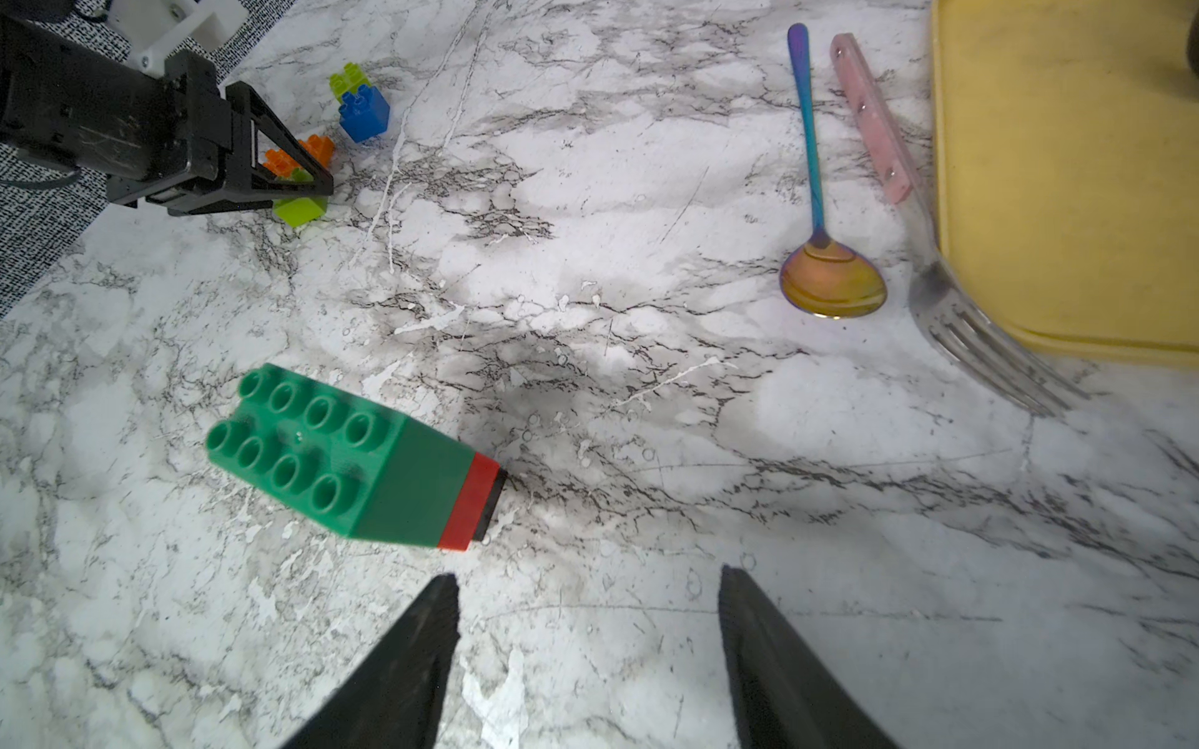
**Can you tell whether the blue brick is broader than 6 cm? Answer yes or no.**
no

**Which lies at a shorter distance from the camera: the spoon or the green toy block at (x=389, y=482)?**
the green toy block

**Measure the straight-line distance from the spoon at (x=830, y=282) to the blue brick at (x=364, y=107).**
37.9 cm

